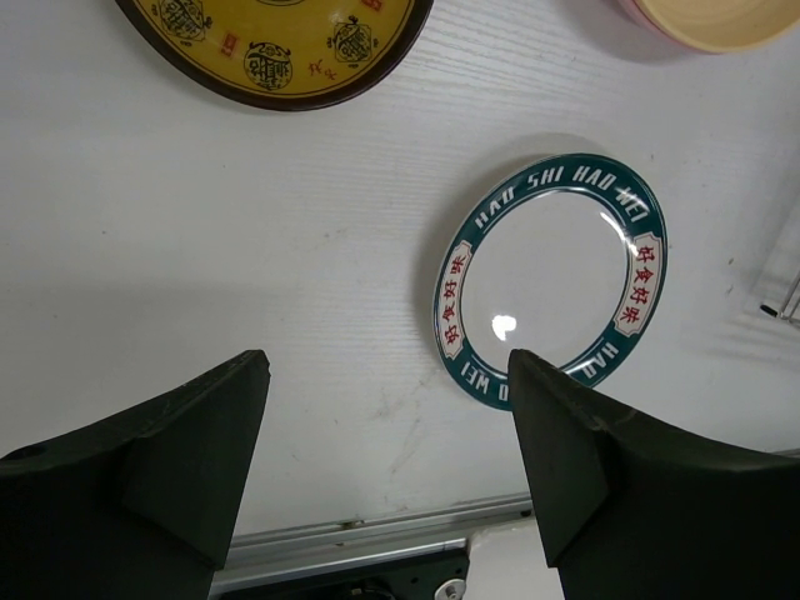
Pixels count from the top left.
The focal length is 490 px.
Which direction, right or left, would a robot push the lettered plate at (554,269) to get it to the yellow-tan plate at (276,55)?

left

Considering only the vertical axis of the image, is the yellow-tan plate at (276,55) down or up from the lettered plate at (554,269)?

up

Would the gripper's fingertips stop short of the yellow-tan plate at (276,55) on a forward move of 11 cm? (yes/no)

yes

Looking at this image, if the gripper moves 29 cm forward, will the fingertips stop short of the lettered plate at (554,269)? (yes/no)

no

